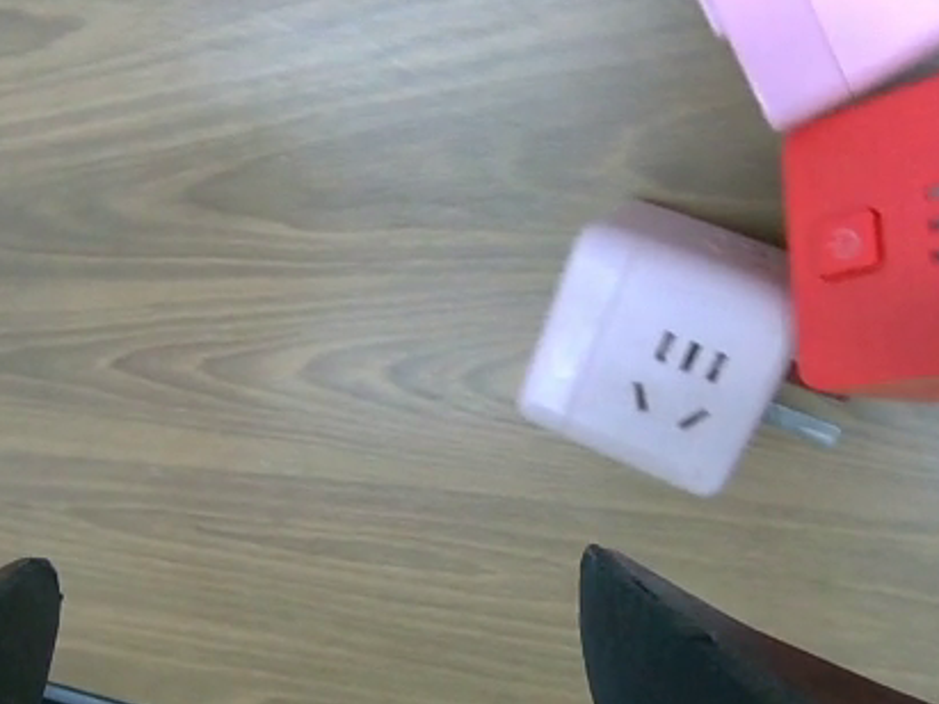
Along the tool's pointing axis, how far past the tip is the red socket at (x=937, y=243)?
Approximately 58 millimeters.
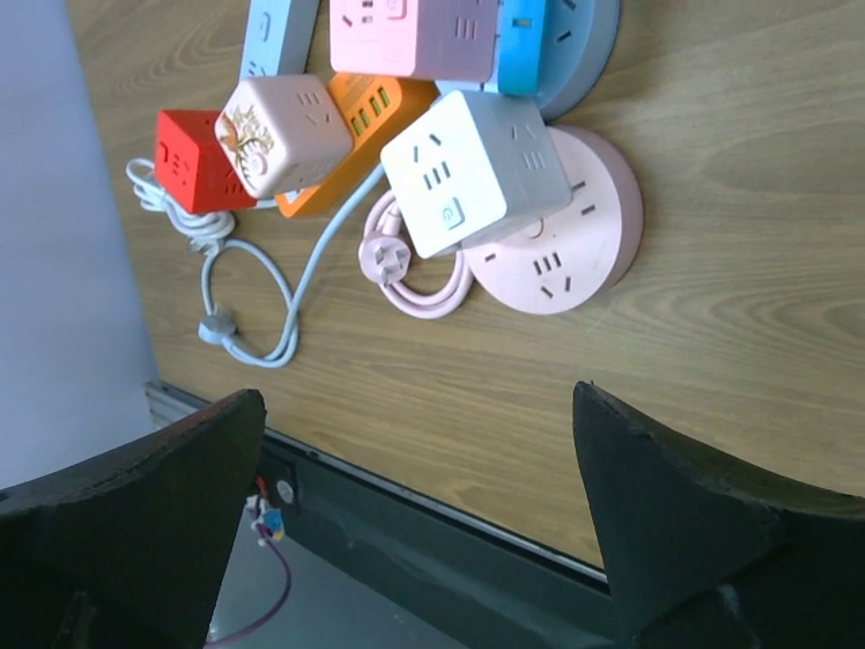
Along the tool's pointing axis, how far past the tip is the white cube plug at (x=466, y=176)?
Approximately 118 millimeters.
